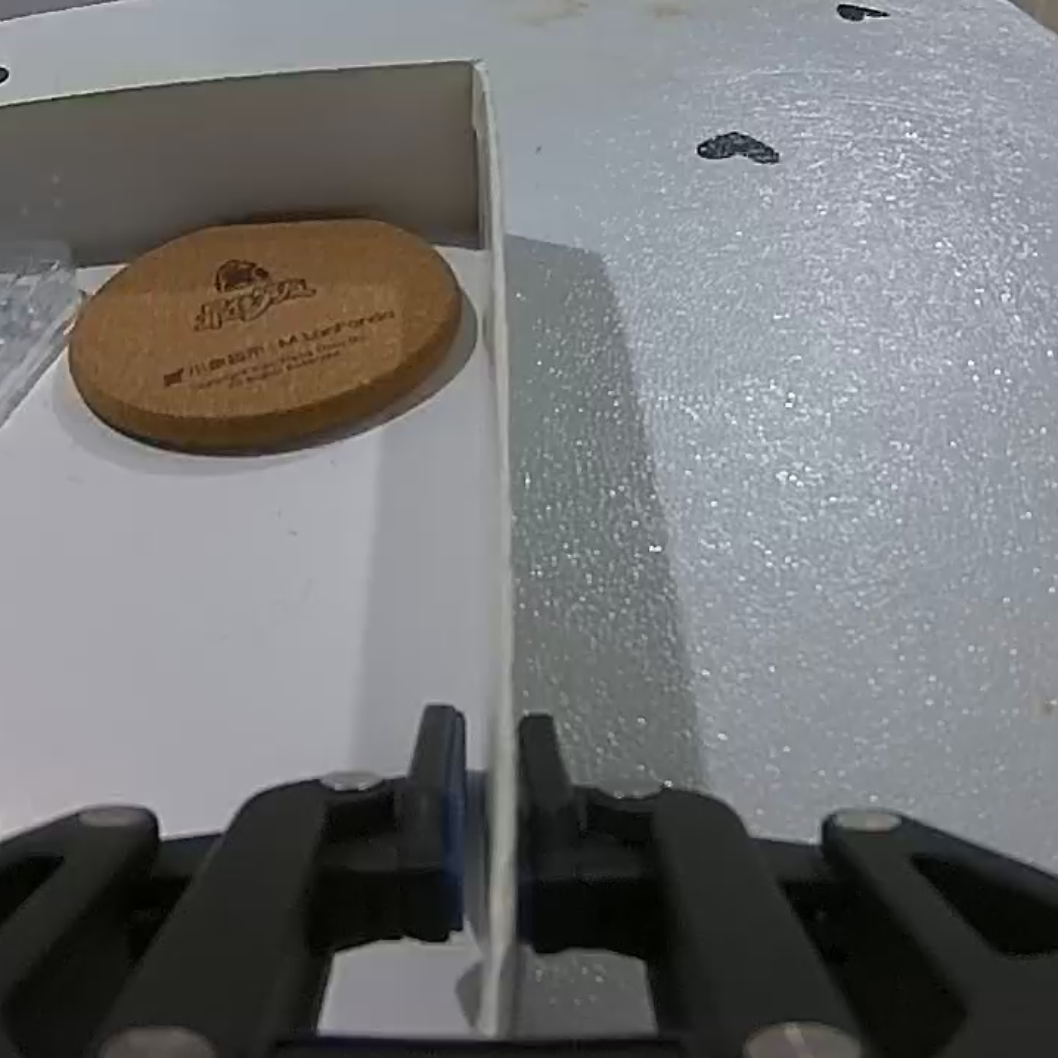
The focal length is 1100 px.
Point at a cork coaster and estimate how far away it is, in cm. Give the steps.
Pixel: (239, 334)
Endpoints: (69, 351), (458, 322)
Span in the image = √((458 − 69)² + (351 − 322)²) = 390 px
Real span ≈ 9.5 cm
Distance = focal length × real span ÷ span in the image = 1100 × 9.5 ÷ 390 = 26.8 cm
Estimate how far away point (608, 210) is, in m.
0.314
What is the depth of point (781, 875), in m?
0.081
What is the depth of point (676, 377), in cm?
25.0
